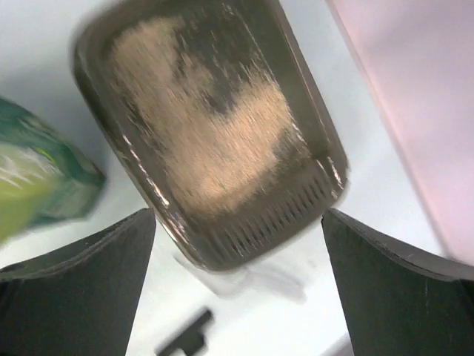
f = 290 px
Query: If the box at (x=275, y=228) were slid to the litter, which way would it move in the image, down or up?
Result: up
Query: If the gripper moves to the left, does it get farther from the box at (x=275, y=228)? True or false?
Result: true
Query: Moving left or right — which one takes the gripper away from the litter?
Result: right
